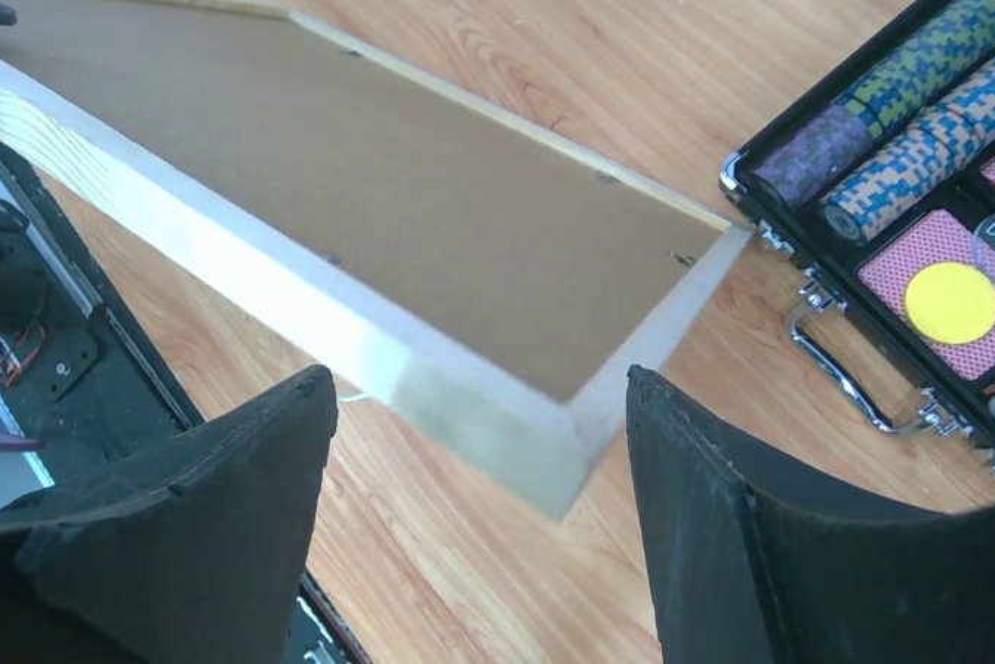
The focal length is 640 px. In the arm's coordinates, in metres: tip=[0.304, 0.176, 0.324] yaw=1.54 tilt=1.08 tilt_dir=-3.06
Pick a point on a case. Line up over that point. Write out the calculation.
Case: pixel (912, 175)
Going straight down, the gripper lands at: (475, 382)
Error right in the picture ~ 0.204 m
Error up in the picture ~ 0.137 m
Picture right, in the arm's axes = (cos(yaw), sin(yaw)) = (cos(1.54), sin(1.54)) = (0.031, 1.000)
Picture up, in the arm's axes = (-sin(yaw), cos(yaw)) = (-1.000, 0.031)
Move = error right * picture right + error up * picture up = 0.204 * (0.031, 1.000) + 0.137 * (-1.000, 0.031) = (-0.131, 0.208) m
Target = tip + move = (0.304, 0.176) + (-0.131, 0.208) = (0.173, 0.384) m
Distance to move = sqrt((-0.131)**2 + 0.208**2) = 0.246 m
Lined up to begin with (within 0.02 m)? 0.246 >= 0.02, so no
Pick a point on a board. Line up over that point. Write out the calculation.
Board: pixel (480, 267)
Going straight down, the gripper lands at: (475, 382)
Error right in the picture ~ -0.015 m
Error up in the picture ~ 0.045 m
Picture right, in the arm's axes = (cos(yaw), sin(yaw)) = (cos(1.54), sin(1.54)) = (0.031, 1.000)
Picture up, in the arm's axes = (-sin(yaw), cos(yaw)) = (-1.000, 0.031)
Move = error right * picture right + error up * picture up = -0.015 * (0.031, 1.000) + 0.045 * (-1.000, 0.031) = (-0.045, -0.014) m
Target = tip + move = (0.304, 0.176) + (-0.045, -0.014) = (0.259, 0.162) m
Distance to move = sqrt((-0.045)**2 + (-0.014)**2) = 0.047 m
Lined up to begin with (within 0.02 m)? 0.047 >= 0.02, so no
